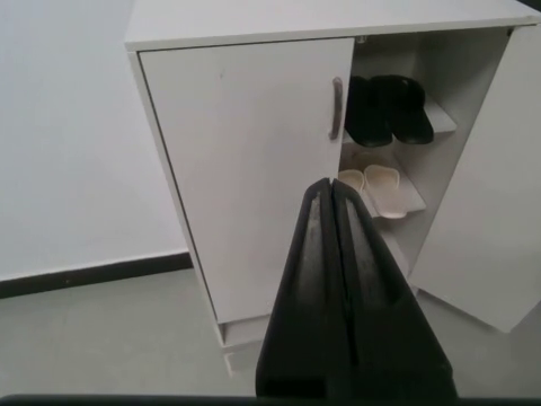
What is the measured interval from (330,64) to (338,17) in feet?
0.176

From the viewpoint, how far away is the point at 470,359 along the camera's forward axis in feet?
3.064

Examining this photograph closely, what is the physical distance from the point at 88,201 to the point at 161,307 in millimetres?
356

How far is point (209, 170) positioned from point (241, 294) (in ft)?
1.150

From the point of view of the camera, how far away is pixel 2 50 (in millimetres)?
656

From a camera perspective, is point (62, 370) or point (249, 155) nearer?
point (249, 155)

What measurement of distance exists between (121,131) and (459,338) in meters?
0.999

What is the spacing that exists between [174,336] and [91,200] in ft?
1.350

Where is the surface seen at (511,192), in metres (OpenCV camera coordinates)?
(0.420, -0.019, 0.607)

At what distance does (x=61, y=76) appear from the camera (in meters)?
0.696

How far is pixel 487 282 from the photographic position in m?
0.754

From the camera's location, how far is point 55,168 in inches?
32.73

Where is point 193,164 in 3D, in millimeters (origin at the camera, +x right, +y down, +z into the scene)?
(-103, -52, 507)

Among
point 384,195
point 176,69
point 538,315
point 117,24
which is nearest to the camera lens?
point 176,69

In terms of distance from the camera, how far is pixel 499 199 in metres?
0.627

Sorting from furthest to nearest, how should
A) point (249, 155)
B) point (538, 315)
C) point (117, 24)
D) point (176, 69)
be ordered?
point (538, 315), point (117, 24), point (249, 155), point (176, 69)

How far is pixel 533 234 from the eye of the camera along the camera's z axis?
0.624 metres

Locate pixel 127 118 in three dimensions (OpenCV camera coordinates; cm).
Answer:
(-28.7, -17.0, 77.3)

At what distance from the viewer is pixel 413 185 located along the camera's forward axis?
0.860 m

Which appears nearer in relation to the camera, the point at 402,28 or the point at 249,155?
the point at 402,28

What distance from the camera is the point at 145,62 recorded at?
40.1 centimetres

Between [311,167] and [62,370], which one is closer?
[311,167]

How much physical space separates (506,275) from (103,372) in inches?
38.27
